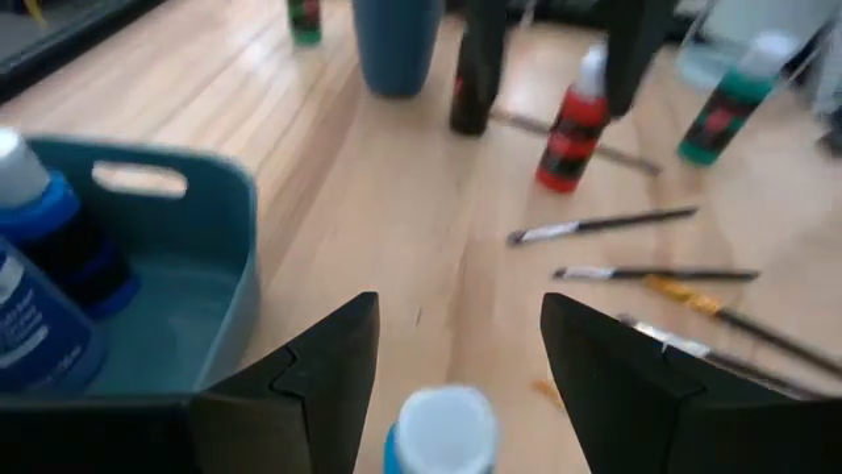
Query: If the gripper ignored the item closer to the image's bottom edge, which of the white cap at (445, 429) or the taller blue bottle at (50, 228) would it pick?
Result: The taller blue bottle.
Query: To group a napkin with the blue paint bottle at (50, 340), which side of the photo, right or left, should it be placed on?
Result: Left.
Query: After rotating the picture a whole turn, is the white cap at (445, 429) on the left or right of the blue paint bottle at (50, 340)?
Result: Right.
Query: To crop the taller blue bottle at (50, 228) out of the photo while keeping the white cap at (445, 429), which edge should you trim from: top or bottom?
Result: Top.
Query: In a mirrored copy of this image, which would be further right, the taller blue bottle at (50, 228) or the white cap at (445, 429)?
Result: The taller blue bottle.
